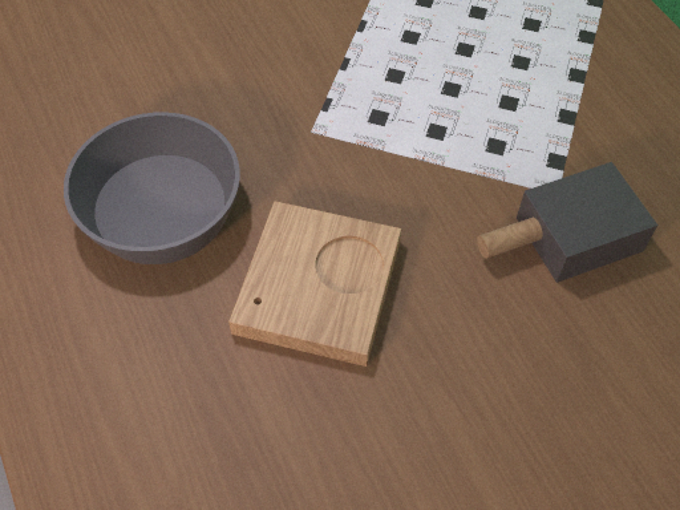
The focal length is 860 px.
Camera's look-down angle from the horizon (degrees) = 57
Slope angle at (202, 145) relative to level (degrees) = 71
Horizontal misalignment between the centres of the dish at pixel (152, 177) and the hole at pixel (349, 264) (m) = 0.162
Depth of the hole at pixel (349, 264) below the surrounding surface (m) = 0.004
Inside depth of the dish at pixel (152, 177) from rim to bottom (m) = 0.035
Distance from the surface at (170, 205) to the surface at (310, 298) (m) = 0.147
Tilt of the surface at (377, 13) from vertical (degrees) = 90
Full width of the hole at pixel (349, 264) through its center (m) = 0.050
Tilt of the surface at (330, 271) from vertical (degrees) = 90
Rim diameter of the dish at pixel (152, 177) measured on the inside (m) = 0.125
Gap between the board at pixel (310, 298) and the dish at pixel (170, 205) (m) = 0.028
